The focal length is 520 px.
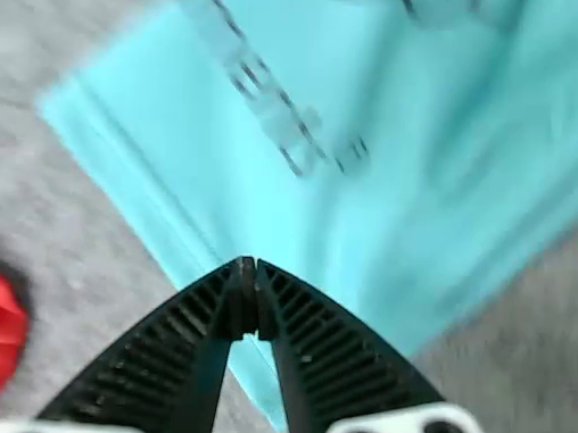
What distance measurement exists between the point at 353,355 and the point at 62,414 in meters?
0.048

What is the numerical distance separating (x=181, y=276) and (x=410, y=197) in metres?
0.086

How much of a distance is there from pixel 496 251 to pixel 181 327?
0.408 ft

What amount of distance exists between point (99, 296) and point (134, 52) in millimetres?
89

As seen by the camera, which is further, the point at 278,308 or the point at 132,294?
the point at 132,294

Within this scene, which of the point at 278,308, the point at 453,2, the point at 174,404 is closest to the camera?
the point at 174,404

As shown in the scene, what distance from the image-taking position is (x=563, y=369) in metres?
0.188

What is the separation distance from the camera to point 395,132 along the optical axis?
177 mm

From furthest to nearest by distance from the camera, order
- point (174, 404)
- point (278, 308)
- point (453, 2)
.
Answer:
1. point (453, 2)
2. point (278, 308)
3. point (174, 404)

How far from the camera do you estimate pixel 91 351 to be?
19.5cm

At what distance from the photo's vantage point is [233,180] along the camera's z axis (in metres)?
0.183

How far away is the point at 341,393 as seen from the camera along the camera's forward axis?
86mm

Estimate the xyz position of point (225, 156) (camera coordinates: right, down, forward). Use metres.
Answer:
(-0.022, -0.021, 0.182)

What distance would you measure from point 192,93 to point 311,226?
0.063m

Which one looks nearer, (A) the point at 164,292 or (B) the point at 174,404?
(B) the point at 174,404

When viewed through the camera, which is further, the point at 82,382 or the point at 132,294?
the point at 132,294

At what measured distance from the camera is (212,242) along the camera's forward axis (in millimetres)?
186

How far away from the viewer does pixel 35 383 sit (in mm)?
198

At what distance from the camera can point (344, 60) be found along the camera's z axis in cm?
17.4

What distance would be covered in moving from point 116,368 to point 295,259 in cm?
10.2

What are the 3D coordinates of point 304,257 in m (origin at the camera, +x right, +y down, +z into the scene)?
(0.005, 0.015, 0.186)

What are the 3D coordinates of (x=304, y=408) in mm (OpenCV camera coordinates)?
(2, 30, 83)

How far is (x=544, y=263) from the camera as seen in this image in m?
0.183
